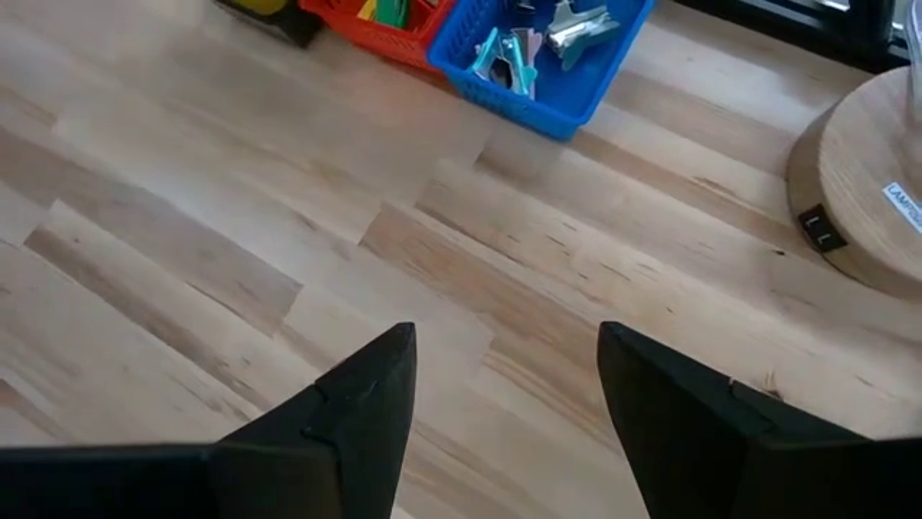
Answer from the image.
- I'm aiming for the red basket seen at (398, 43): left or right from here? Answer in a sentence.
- Aligning the TCP with the red basket seen at (398, 43) requires a shift to the left.
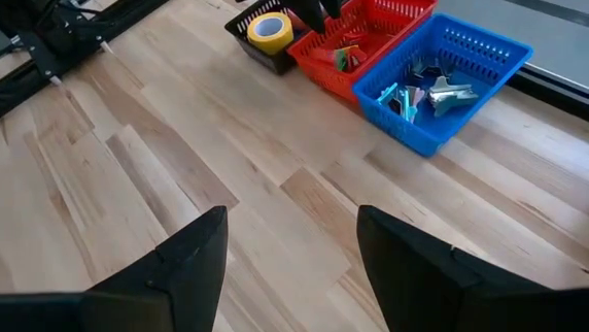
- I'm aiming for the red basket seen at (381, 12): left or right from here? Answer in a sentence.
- Aligning the TCP with the red basket seen at (381, 12) requires a shift to the right.
